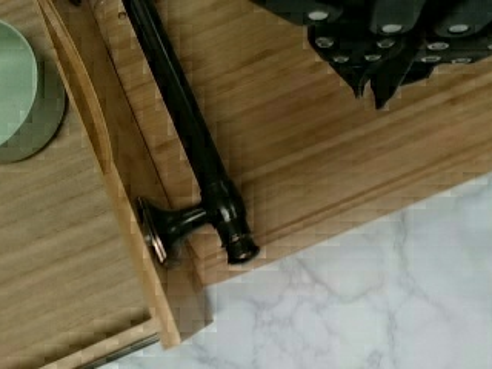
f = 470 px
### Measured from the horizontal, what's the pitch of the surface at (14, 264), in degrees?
1°

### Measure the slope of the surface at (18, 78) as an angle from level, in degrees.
15°

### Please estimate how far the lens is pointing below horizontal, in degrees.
79°

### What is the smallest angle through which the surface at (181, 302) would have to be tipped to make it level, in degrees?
88°

